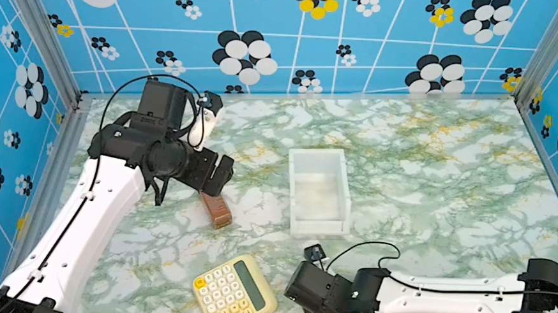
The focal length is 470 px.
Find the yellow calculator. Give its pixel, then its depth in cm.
(232, 296), 86.9 cm
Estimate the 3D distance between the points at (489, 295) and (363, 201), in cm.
53.1
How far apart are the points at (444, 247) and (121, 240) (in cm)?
66.2
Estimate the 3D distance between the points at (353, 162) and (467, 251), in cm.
30.3
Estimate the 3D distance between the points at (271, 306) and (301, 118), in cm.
49.0
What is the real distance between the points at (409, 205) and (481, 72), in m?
0.439
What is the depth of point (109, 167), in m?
0.534
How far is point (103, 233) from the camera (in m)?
0.504
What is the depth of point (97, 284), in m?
0.915
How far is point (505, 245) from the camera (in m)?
0.959
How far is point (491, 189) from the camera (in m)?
1.041
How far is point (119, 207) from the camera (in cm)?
52.8
